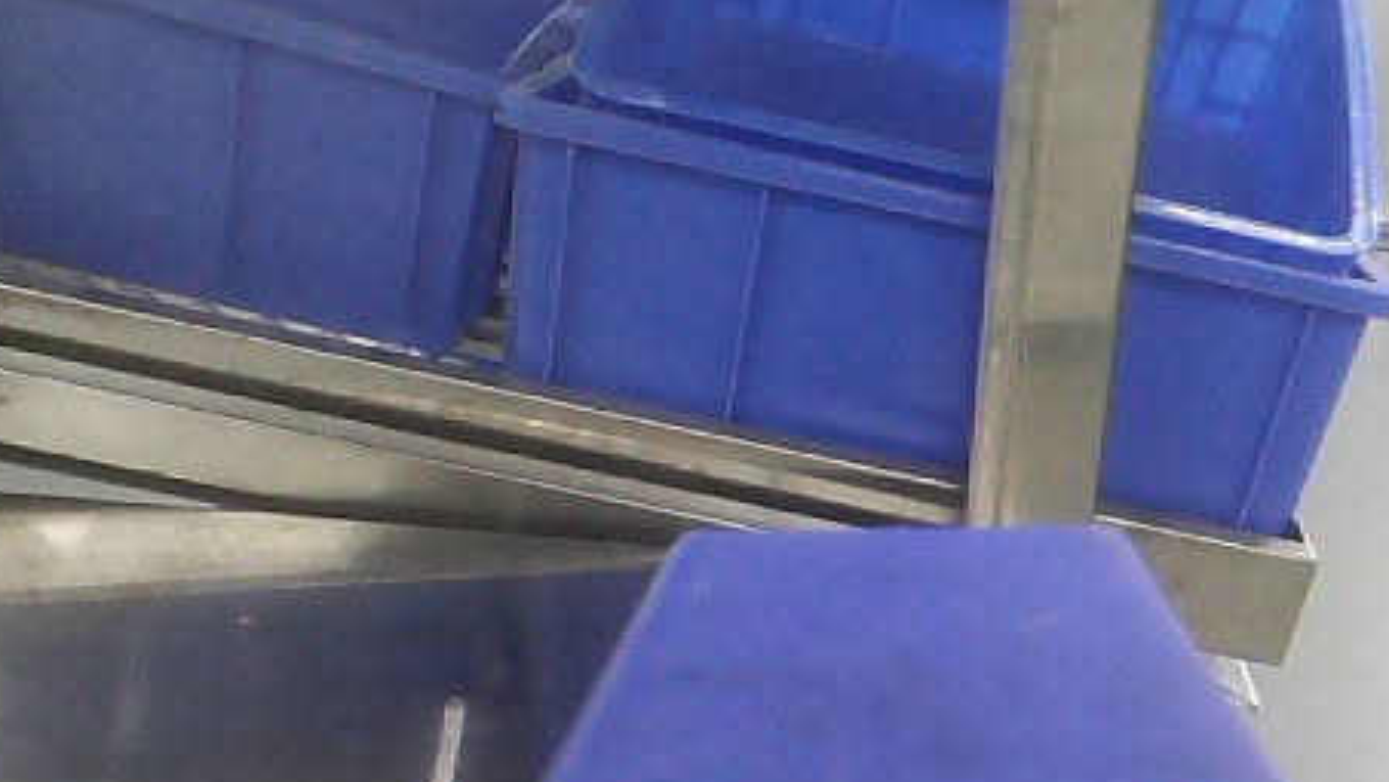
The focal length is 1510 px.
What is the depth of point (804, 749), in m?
0.084
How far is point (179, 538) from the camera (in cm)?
73.0
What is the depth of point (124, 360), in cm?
78.0
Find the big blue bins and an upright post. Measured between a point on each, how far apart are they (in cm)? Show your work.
Big blue bins: at (850, 283), depth ≈ 78.4 cm
Upright post: at (1071, 164), depth ≈ 68.7 cm
Difference across the image ≈ 11.1 cm
Depth difference = 78.4 - 68.7 = 9.7 cm
Total distance = √(difference across the image² + depth difference²) = √(11.1² + 9.7²) = 14.7 cm
